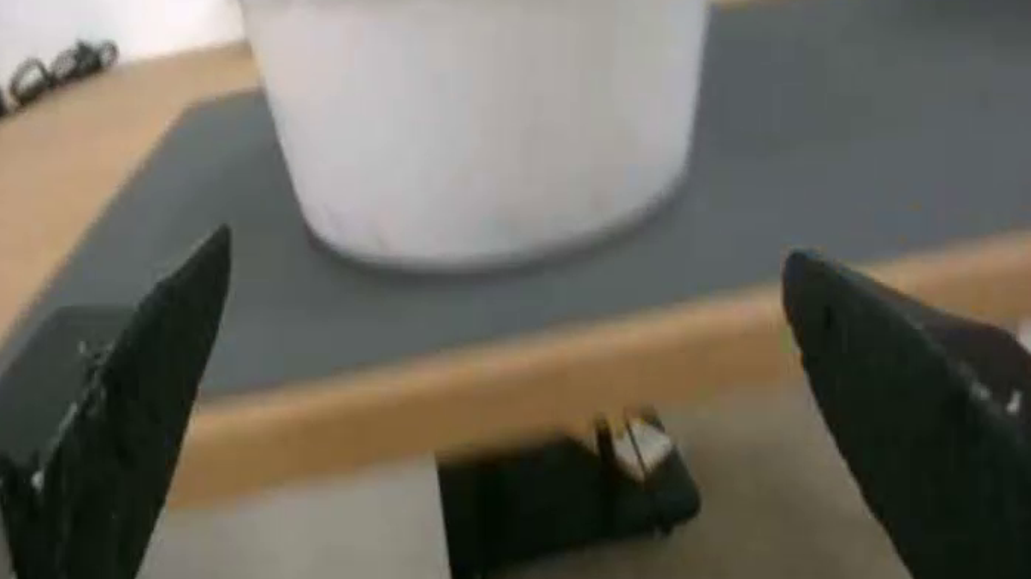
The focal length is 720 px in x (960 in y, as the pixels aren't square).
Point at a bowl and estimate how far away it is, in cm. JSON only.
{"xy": [488, 86], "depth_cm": 26.0}
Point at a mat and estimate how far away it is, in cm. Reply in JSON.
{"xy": [892, 110], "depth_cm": 37.7}
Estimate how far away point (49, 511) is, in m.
0.08
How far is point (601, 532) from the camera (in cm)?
126.6
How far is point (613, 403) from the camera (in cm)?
26.4
